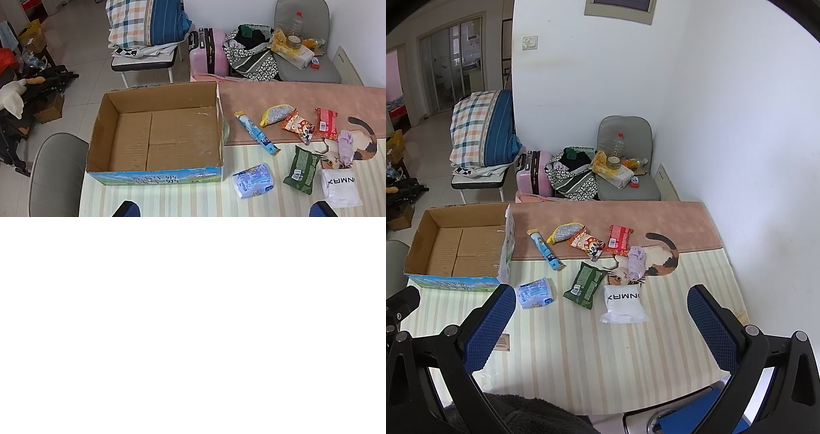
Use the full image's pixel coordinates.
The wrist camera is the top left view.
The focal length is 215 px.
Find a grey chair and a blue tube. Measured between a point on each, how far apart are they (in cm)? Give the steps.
Grey chair: at (54, 183), depth ≈ 46.2 cm
Blue tube: at (256, 131), depth ≈ 58.9 cm
Difference in the image plane ≈ 58.5 cm
Depth difference = 58.9 - 46.2 = 12.7 cm
Distance = sqrt(difference in the image plane^2 + depth difference^2) = sqrt(58.5^2 + 12.7^2) = 59.9 cm
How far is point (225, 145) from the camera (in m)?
0.594
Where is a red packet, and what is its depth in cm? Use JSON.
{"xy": [326, 123], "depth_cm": 60.1}
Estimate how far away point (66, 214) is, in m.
0.473
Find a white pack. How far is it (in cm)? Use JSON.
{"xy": [341, 186], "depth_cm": 48.0}
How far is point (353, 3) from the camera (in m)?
0.857
